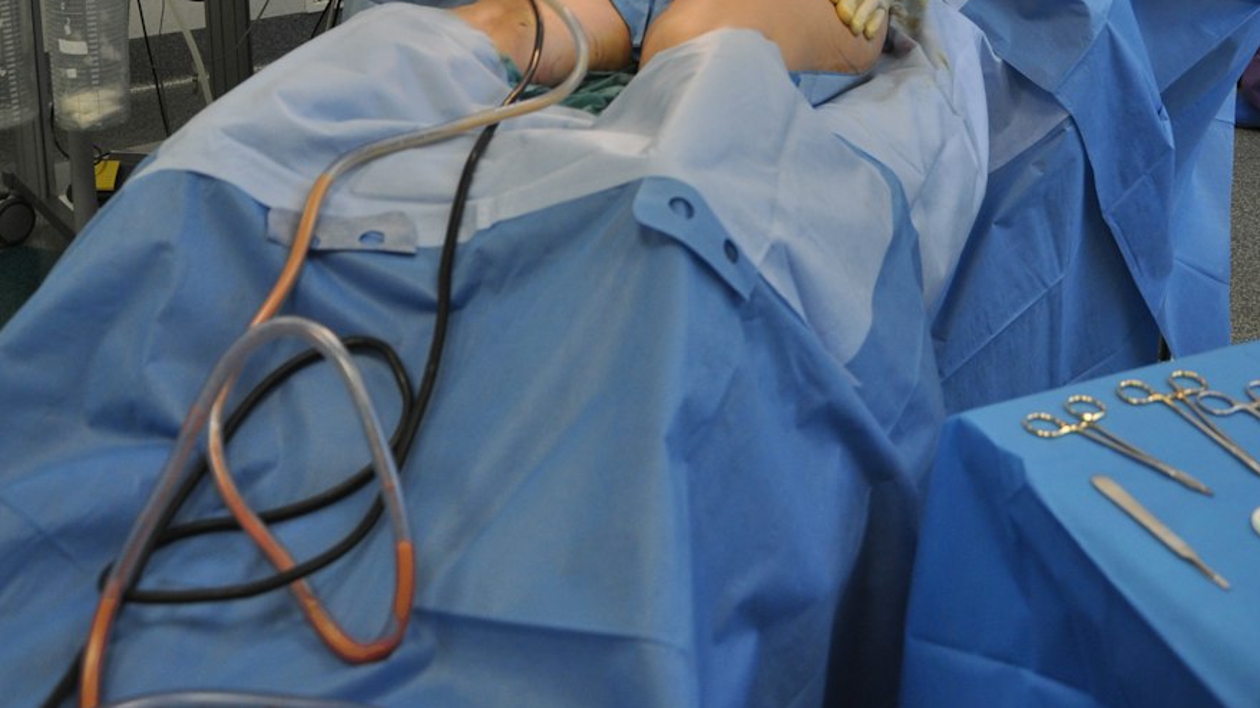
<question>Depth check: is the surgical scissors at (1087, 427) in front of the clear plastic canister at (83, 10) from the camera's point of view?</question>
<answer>Yes.</answer>
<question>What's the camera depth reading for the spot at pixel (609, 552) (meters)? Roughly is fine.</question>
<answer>1.9 m.</answer>
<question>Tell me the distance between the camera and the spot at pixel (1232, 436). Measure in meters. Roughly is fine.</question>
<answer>2.0 m.</answer>
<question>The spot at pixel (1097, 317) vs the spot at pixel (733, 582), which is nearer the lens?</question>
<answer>The spot at pixel (733, 582).</answer>
